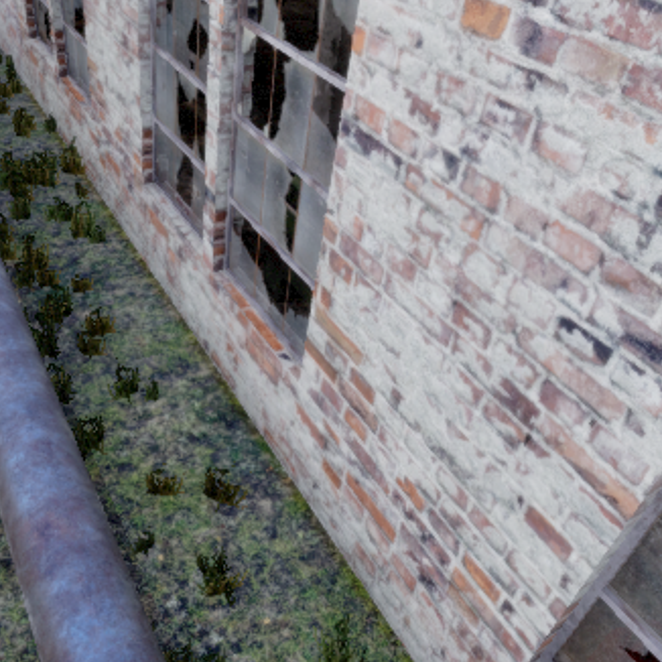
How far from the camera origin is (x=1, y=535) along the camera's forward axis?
511cm

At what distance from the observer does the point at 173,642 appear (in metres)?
4.67

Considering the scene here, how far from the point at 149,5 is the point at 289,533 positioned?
5305 mm

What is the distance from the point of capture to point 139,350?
7021mm

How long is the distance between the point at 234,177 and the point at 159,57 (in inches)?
81.3

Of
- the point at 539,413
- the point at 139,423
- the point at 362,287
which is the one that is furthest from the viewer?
the point at 139,423

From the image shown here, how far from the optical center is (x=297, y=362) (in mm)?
5556

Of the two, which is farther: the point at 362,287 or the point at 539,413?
the point at 362,287

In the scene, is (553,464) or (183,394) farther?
(183,394)

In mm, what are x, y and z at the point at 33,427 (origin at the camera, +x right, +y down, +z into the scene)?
(-2017, 653, 4369)

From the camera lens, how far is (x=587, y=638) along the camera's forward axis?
5.07m

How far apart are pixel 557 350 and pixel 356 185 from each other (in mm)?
1670

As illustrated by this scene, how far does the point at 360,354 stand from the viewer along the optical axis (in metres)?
4.45

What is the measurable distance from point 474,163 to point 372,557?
316 cm

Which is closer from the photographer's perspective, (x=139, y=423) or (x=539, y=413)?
(x=539, y=413)

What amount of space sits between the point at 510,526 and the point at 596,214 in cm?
179

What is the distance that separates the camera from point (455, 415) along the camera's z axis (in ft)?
12.3

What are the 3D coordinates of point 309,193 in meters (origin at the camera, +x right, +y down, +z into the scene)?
(-0.24, -1.50, 7.09)

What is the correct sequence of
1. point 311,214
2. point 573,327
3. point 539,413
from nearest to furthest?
point 573,327, point 539,413, point 311,214

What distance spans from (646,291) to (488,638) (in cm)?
249

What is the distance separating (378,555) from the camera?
4.91 m

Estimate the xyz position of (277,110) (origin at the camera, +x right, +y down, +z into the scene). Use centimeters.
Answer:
(-108, -439, 1290)

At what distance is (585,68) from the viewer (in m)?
2.55
